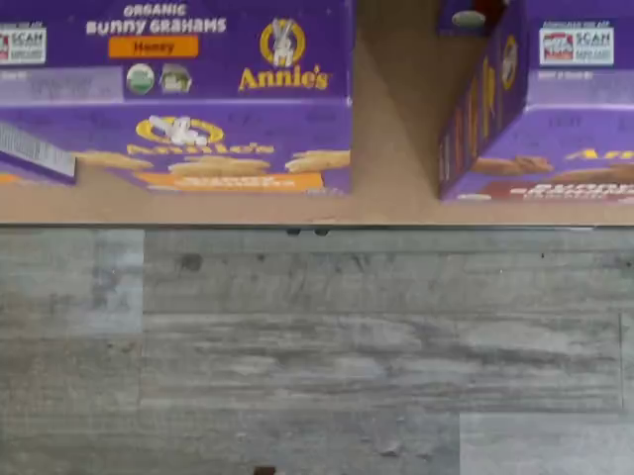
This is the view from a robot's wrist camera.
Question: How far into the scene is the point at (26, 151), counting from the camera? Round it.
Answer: The point at (26, 151) sits about 0.35 m away.

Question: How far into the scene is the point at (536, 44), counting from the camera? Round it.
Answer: The point at (536, 44) sits about 0.21 m away.

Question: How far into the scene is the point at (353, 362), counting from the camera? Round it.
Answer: The point at (353, 362) sits about 0.47 m away.

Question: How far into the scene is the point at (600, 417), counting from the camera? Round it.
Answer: The point at (600, 417) sits about 0.46 m away.

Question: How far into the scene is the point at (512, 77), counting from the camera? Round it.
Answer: The point at (512, 77) sits about 0.22 m away.

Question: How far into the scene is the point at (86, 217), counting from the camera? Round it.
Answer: The point at (86, 217) sits about 0.41 m away.

